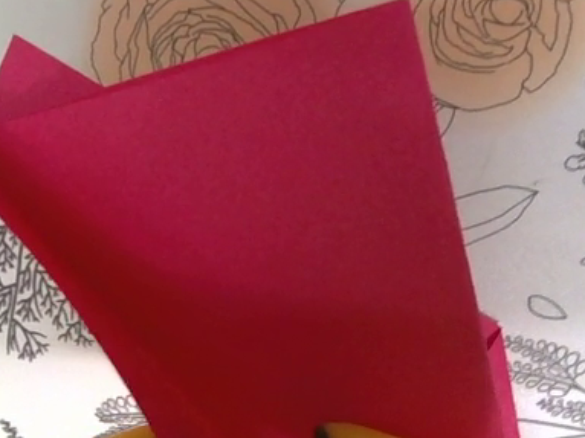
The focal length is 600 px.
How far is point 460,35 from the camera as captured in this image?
0.093 metres

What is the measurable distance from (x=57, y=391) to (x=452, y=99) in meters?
0.090

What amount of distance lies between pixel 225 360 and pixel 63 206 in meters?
0.037

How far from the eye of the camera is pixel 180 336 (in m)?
0.098

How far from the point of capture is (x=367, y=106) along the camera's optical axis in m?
0.089

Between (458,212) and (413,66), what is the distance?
2.6cm

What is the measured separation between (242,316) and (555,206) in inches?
2.10

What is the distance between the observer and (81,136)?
0.300 ft

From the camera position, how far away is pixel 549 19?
92mm

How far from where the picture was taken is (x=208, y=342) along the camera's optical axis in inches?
3.84

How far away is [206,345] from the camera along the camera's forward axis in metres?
0.098

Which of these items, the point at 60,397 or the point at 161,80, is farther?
the point at 60,397

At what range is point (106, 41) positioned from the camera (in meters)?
0.095

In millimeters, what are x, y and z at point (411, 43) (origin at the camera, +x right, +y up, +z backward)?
(17, 26, -91)

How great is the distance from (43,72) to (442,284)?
0.240 ft

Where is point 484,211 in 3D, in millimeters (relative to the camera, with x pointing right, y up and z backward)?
(31, 1, -100)

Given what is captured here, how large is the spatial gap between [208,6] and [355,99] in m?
0.028

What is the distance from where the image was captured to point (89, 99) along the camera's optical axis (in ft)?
0.301

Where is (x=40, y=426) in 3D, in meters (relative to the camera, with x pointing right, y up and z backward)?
(-0.051, -0.042, -0.114)

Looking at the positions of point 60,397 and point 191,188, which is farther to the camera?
point 60,397
